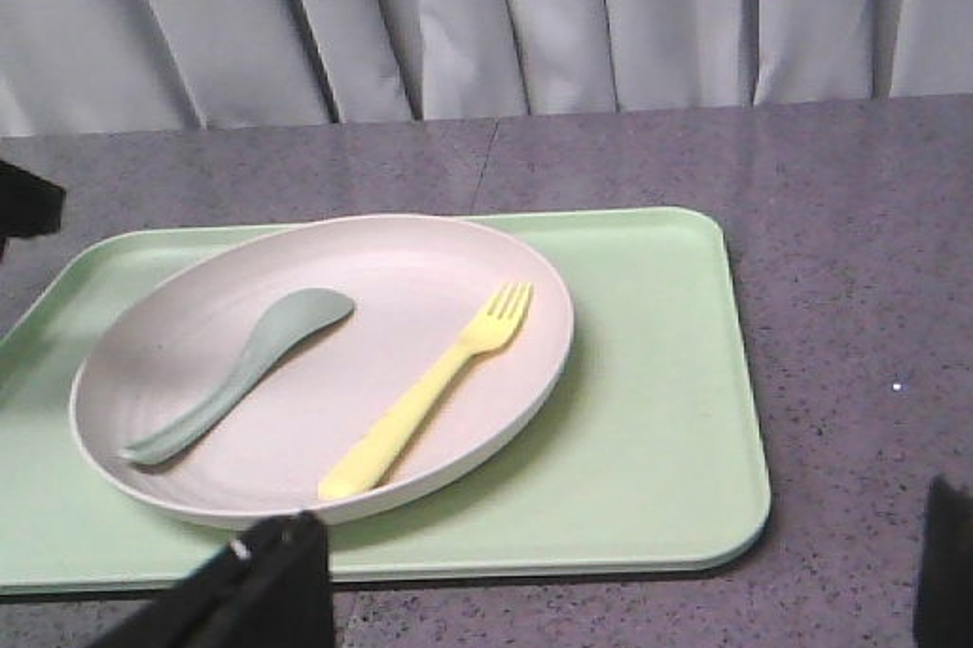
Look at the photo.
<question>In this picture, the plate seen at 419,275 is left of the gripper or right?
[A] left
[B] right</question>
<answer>A</answer>
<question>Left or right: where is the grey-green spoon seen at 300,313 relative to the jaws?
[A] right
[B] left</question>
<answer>B</answer>
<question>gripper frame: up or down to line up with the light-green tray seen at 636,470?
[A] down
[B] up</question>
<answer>A</answer>
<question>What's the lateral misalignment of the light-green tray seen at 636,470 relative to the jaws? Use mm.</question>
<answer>11 mm right</answer>
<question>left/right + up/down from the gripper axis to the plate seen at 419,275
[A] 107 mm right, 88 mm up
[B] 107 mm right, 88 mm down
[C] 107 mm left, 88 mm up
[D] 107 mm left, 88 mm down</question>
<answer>D</answer>
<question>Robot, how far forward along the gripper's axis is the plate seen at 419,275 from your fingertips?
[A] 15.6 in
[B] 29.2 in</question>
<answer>A</answer>
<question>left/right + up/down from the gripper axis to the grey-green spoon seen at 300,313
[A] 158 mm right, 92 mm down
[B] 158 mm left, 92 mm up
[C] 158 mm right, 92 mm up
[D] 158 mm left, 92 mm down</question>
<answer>D</answer>
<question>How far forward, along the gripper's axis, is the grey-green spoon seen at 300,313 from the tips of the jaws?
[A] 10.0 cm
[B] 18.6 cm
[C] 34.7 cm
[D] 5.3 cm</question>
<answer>C</answer>
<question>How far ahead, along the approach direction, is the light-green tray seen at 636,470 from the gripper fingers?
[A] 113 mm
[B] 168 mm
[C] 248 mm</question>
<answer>C</answer>
